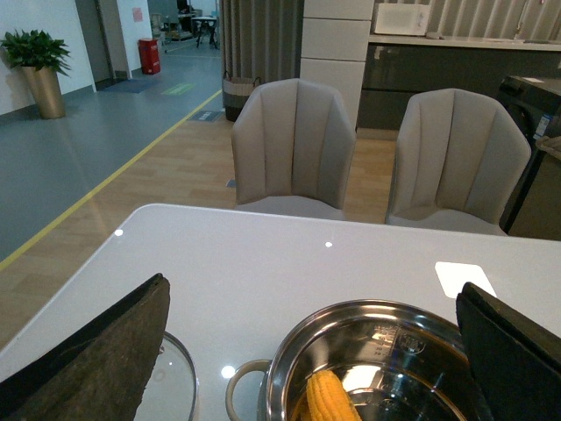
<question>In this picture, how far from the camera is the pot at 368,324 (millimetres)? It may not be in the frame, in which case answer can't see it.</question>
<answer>381 mm.</answer>
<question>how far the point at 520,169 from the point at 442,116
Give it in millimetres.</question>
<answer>332 mm.</answer>
